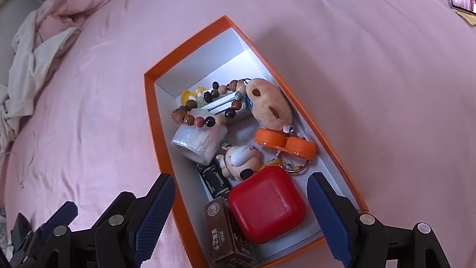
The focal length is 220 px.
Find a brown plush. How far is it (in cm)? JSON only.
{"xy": [269, 102], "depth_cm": 17.3}
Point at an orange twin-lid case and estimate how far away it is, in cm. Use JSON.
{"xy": [285, 144], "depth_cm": 18.4}
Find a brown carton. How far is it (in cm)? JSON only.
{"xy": [227, 235], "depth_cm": 14.0}
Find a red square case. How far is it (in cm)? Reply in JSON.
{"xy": [266, 205], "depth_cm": 14.5}
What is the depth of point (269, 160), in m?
0.206
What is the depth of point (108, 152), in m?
0.296
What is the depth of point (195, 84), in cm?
28.8
